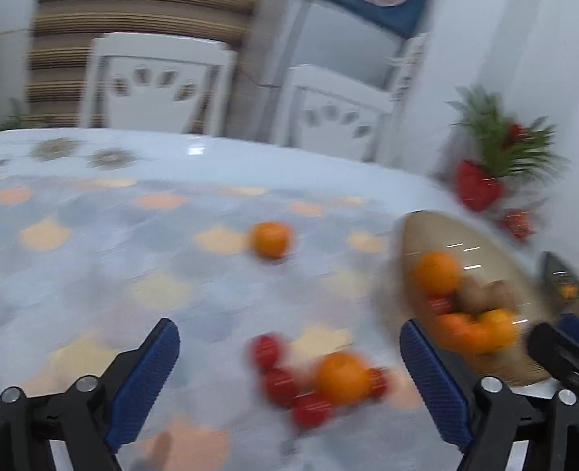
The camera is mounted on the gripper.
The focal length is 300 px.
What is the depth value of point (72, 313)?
19.3 cm.

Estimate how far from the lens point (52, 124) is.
130.2 cm.

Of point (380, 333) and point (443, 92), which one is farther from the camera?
Point (443, 92).

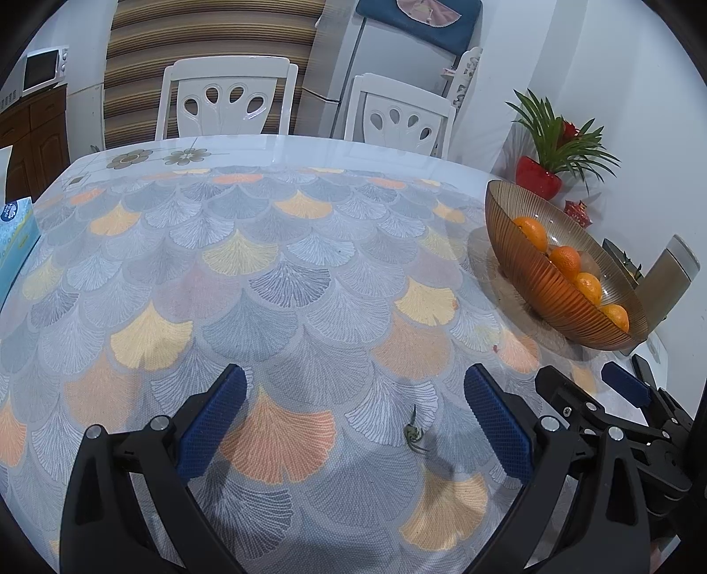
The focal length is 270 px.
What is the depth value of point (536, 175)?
59.6 cm.

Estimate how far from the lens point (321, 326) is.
16.6 cm.

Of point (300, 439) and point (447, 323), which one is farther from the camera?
Point (447, 323).

